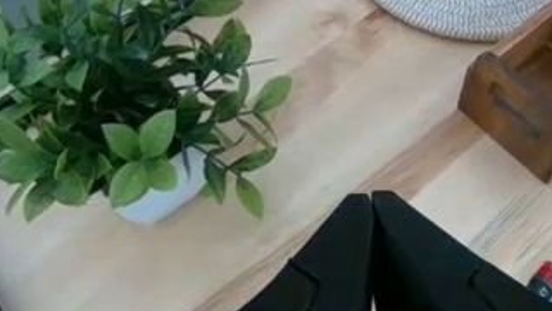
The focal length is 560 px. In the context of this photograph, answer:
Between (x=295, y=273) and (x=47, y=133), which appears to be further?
(x=47, y=133)

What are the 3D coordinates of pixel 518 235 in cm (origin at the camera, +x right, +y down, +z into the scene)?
(14.9, 4.9, 33.5)

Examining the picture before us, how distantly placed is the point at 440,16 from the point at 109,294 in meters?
0.300

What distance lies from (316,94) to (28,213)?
0.208 metres

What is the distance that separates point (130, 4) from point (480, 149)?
9.28 inches

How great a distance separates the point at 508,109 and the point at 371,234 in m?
0.279

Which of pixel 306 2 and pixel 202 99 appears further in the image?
pixel 306 2

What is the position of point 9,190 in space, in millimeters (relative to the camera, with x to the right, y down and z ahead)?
(-182, 24, 401)

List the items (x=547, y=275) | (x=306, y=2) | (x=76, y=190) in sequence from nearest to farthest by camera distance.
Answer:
(x=76, y=190), (x=547, y=275), (x=306, y=2)

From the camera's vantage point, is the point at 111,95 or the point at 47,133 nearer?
the point at 47,133

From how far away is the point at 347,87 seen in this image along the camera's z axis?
401 millimetres

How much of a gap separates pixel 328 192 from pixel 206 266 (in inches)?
3.55

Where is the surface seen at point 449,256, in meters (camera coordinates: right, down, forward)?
(0.024, 0.014, 0.076)

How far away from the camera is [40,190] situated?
260mm

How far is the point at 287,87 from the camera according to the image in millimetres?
313

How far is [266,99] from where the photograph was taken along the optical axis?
30.9 cm

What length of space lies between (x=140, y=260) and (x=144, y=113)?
11.6 centimetres

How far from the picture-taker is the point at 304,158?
38.0 cm

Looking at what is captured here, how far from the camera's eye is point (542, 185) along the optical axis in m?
0.346

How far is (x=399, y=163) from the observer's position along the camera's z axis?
0.369 metres

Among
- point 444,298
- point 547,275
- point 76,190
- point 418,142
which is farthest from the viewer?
point 418,142

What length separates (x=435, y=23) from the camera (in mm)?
406

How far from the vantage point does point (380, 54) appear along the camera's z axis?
410 millimetres
